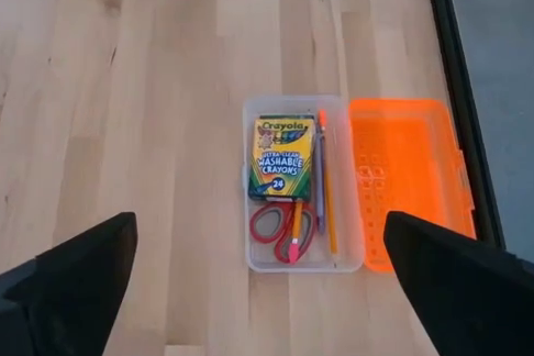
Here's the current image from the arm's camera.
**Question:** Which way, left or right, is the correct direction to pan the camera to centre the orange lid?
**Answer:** right

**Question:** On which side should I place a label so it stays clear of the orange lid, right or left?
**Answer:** left

